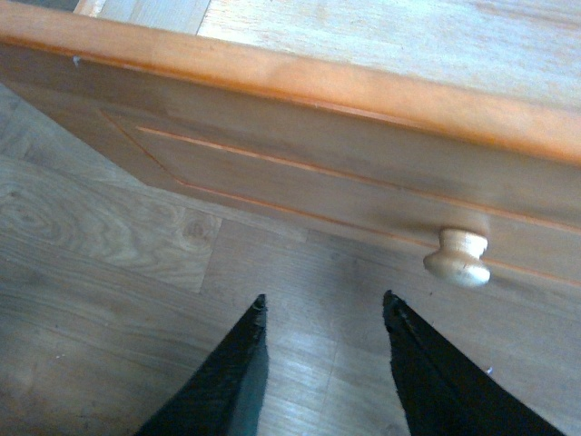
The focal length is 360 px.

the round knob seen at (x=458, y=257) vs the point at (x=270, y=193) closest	the round knob seen at (x=458, y=257)
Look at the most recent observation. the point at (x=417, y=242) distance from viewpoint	18.7 centimetres
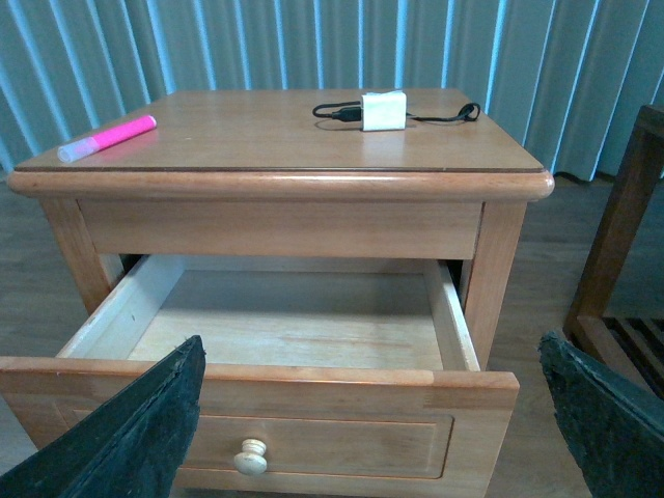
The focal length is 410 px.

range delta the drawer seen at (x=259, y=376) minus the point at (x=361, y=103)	-16.2 centimetres
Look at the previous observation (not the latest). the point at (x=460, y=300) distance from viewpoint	45.6 centimetres
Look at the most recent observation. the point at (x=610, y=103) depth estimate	138.8 centimetres
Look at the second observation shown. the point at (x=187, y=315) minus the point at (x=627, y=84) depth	-88.6 centimetres
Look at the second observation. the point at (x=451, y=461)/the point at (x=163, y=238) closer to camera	the point at (x=451, y=461)
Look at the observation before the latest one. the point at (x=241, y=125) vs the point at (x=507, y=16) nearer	the point at (x=241, y=125)
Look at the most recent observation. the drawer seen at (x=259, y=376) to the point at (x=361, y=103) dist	30.6 centimetres
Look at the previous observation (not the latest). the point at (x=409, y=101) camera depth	8.9 centimetres
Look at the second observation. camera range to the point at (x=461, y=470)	31.8 centimetres
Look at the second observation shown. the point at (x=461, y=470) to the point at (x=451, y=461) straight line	1.4 centimetres
